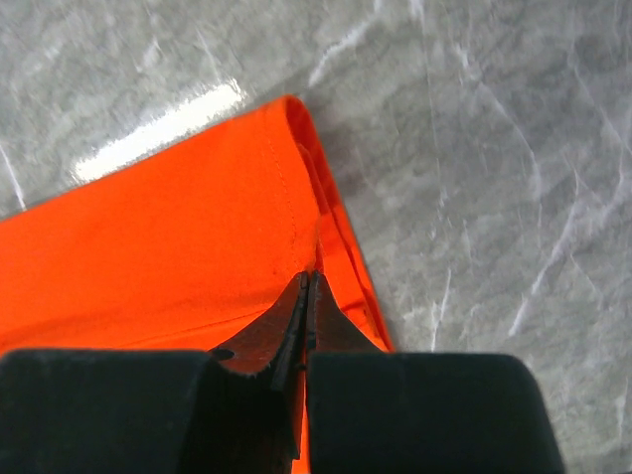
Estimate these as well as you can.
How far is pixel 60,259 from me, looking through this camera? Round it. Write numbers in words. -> Twenty-three centimetres
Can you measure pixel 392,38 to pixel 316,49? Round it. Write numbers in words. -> Three centimetres
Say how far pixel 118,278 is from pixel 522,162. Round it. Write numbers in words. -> Twenty-three centimetres
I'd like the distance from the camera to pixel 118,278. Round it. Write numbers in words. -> Twenty-three centimetres
